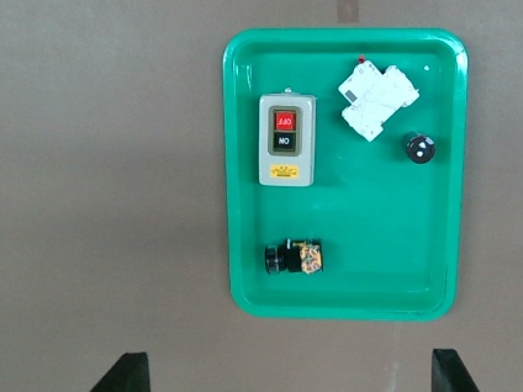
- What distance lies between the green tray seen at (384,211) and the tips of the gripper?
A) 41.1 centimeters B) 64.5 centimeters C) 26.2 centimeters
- A) 41.1 centimeters
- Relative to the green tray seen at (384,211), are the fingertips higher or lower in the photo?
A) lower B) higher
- A) lower
